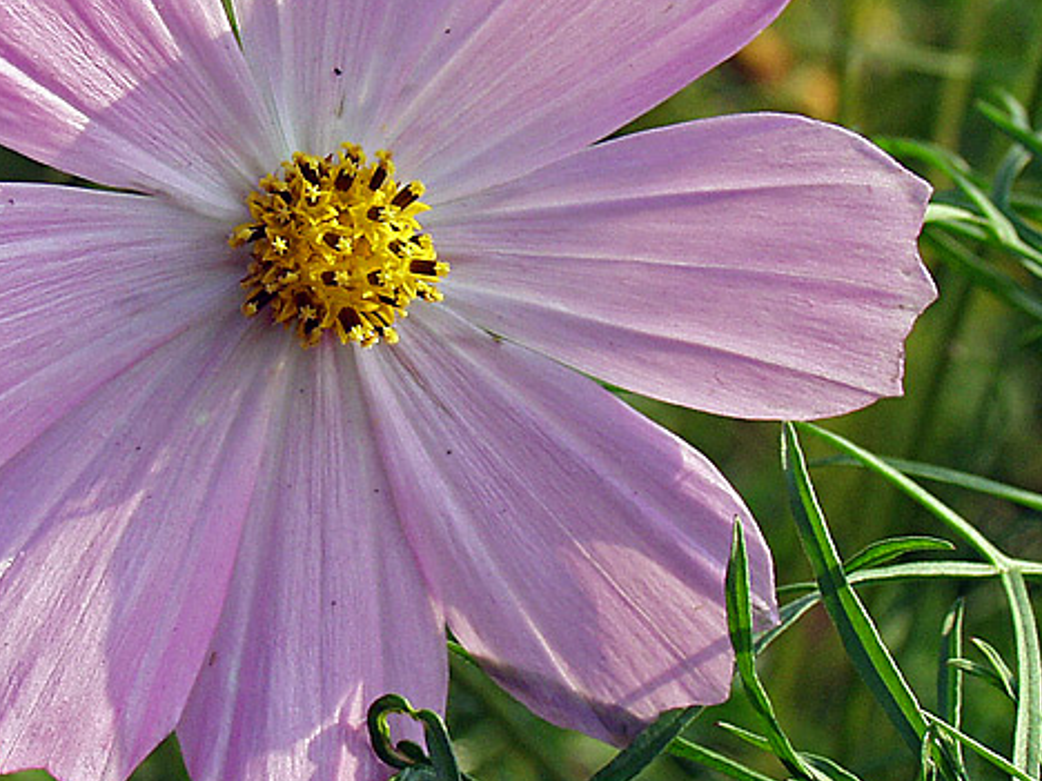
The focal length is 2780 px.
the flower disc florets width ... 1.3 centimetres
the flower disc florets depth ... 18.2 centimetres
